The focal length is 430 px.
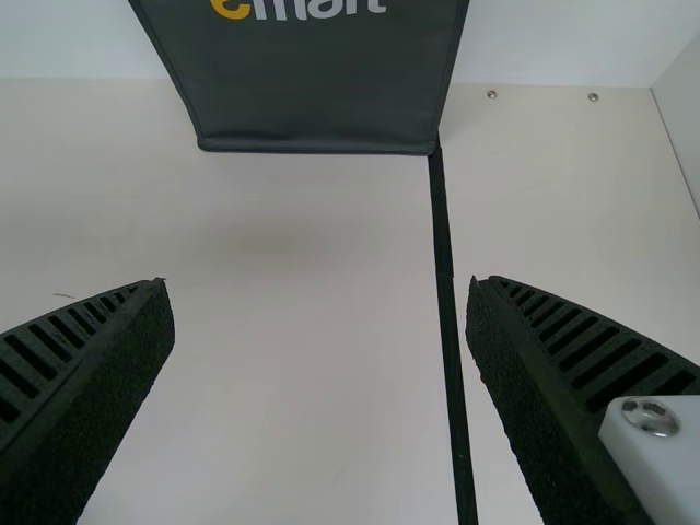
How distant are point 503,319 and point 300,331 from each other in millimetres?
361

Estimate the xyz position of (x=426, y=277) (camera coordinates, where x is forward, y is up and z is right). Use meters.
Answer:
(0.467, -0.017, 0.081)

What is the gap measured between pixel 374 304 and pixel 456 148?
23.6cm

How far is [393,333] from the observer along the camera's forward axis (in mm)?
441

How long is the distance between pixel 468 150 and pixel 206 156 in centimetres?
32.9

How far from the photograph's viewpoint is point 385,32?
0.388 metres

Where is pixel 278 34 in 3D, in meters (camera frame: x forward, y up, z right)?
(0.384, 0.205, -0.065)

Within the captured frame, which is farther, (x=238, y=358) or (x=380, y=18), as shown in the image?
(x=238, y=358)

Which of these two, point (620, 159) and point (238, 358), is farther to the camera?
point (620, 159)

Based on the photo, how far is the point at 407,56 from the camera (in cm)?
41.3

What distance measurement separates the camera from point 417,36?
0.393 metres

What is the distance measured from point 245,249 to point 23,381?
1.346 ft

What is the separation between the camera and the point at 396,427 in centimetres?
40.2

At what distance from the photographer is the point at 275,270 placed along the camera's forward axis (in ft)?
1.537

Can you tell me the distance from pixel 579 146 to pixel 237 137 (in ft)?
1.416

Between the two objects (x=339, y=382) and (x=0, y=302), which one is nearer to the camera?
(x=339, y=382)

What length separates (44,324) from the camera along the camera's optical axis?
0.086 metres

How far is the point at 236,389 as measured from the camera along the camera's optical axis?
16.30 inches

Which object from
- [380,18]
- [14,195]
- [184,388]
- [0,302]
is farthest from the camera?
[14,195]

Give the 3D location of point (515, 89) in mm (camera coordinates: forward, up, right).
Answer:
(588, 238, 227)

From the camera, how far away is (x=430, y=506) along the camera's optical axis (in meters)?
0.374

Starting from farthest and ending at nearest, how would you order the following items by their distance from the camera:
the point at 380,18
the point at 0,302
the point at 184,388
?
the point at 0,302 > the point at 184,388 > the point at 380,18

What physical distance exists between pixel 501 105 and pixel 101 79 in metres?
0.549
